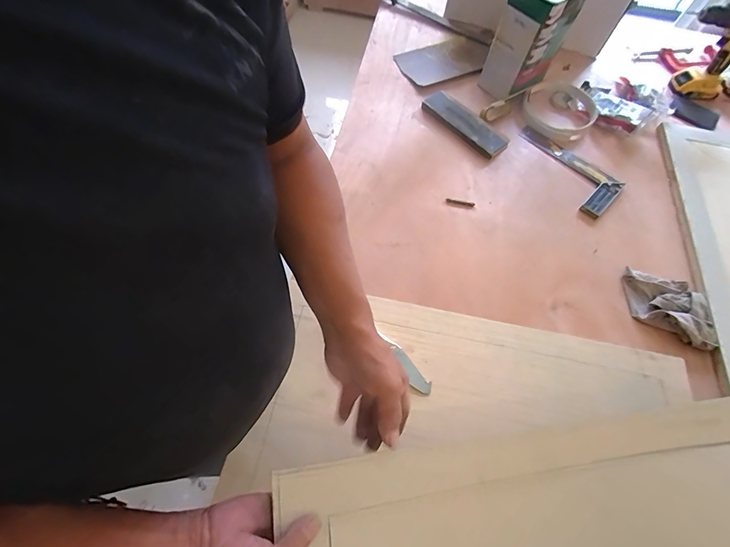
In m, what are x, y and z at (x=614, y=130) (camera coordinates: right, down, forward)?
(0.602, -0.346, 0.865)

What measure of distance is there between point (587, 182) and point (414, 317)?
20.82 inches

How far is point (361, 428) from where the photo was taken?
0.454 metres

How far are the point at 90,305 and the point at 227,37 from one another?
0.158 meters

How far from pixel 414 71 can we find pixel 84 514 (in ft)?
3.358

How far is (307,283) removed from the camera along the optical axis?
1.343 feet

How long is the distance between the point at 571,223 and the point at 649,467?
45.7cm

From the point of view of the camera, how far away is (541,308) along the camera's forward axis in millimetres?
656

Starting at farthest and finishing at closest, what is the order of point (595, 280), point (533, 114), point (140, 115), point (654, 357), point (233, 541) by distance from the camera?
point (533, 114)
point (595, 280)
point (654, 357)
point (233, 541)
point (140, 115)

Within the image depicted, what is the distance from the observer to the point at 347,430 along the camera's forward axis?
51.7cm

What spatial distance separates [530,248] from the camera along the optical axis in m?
0.706

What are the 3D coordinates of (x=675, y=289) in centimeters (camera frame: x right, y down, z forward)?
(57.1, 2.9, 65.8)

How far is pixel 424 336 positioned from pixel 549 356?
208mm

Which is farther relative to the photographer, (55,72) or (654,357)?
(654,357)

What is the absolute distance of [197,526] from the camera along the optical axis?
322 millimetres

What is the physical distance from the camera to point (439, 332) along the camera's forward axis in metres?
0.594

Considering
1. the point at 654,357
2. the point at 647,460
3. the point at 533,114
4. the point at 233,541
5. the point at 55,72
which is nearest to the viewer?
the point at 55,72

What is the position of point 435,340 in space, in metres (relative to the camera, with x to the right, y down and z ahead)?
(0.117, 0.110, 0.591)

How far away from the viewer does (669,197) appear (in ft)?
2.595

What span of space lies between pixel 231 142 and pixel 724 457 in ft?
2.187

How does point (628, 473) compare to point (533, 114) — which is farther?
point (533, 114)

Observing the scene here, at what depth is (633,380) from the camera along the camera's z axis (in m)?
0.575

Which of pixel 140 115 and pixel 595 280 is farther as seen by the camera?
pixel 595 280
